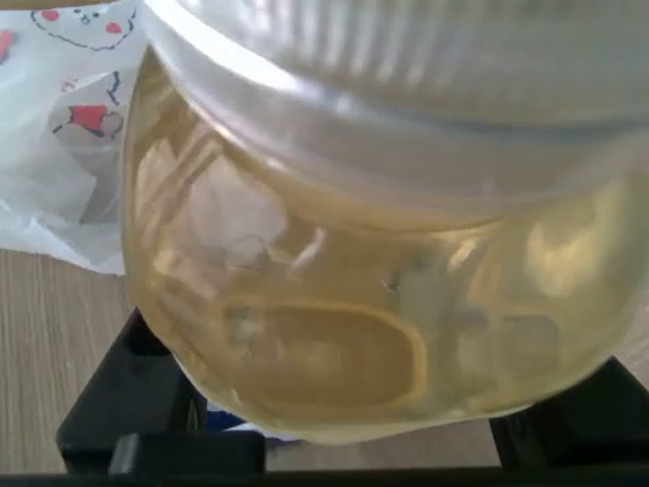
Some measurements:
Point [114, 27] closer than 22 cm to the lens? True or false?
False.
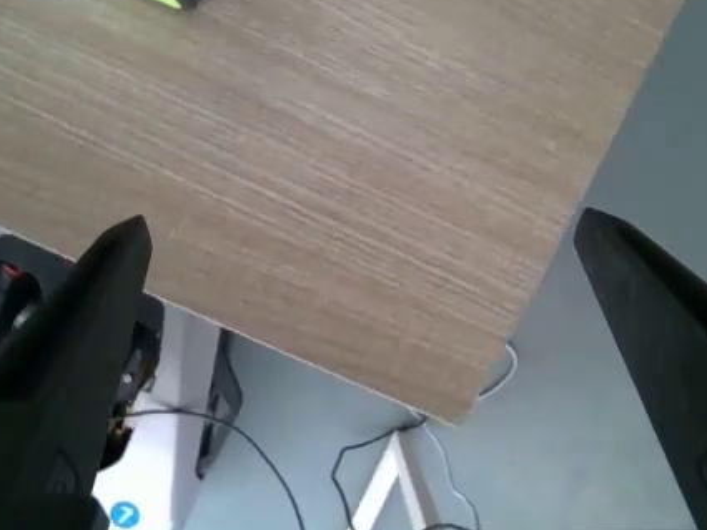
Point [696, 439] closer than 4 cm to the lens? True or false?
False.
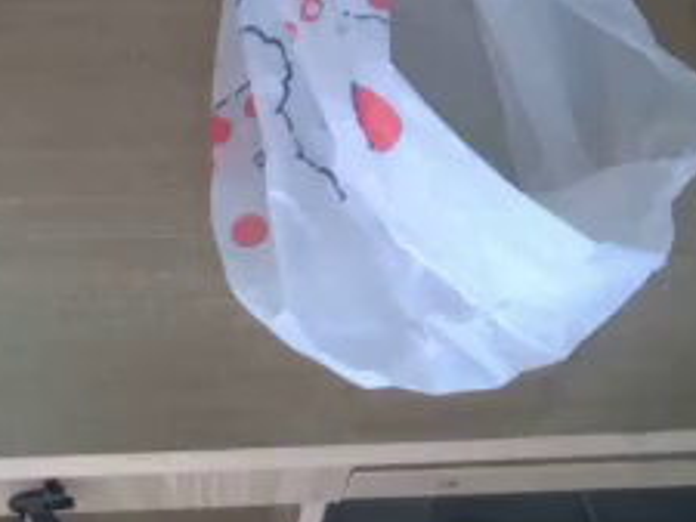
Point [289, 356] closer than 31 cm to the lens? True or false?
False.
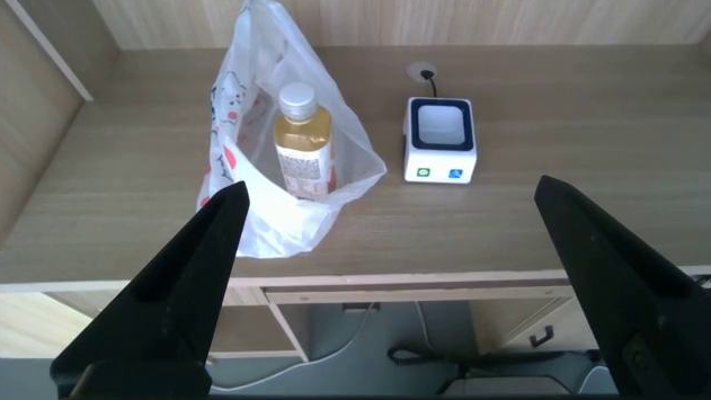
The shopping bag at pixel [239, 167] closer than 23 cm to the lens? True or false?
False.
